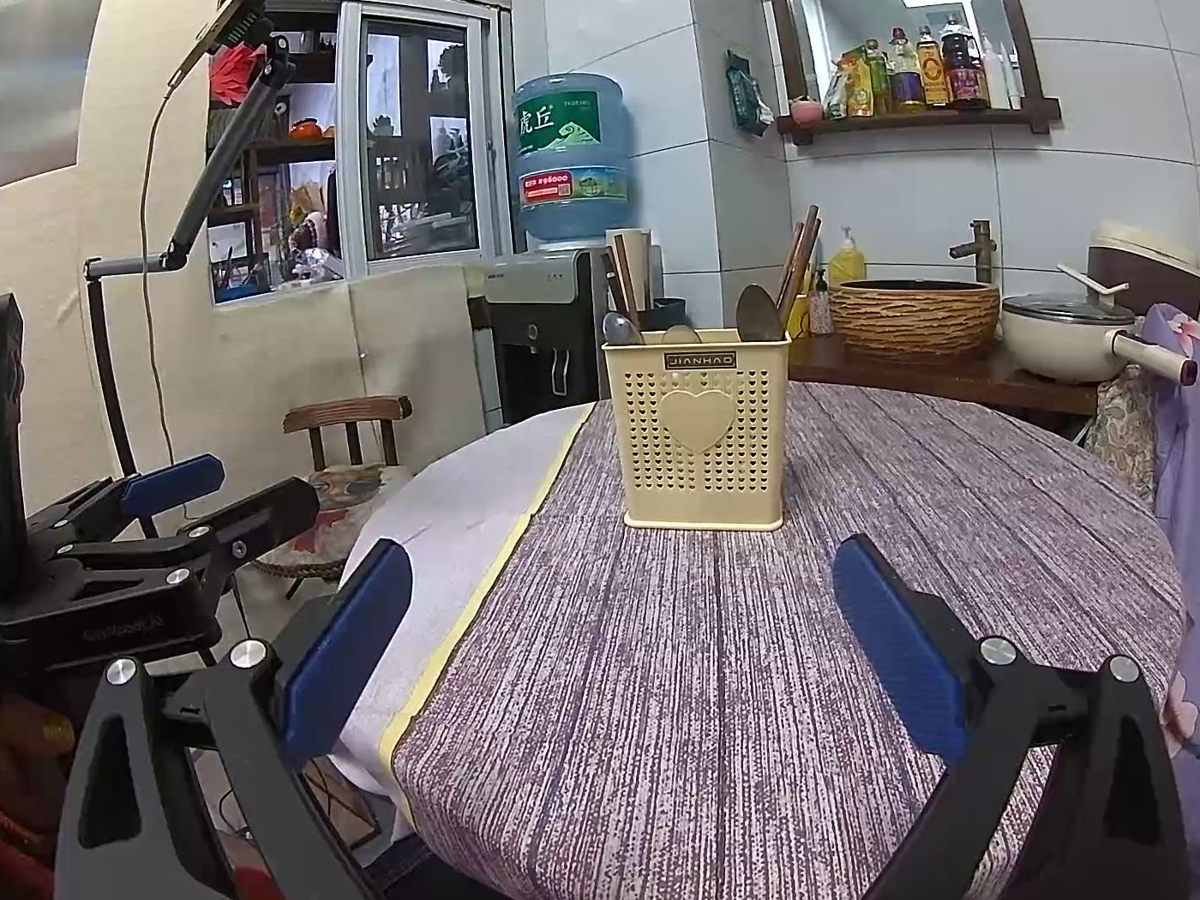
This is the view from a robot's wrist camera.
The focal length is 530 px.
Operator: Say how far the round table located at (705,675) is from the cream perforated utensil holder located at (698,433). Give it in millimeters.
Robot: I'd say 188 millimeters.
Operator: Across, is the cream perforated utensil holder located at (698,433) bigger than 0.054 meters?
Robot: Yes.
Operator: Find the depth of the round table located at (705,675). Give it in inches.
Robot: I'd estimate 10.2 inches.
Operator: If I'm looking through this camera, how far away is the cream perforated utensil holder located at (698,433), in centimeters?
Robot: That's 39.9 centimeters.
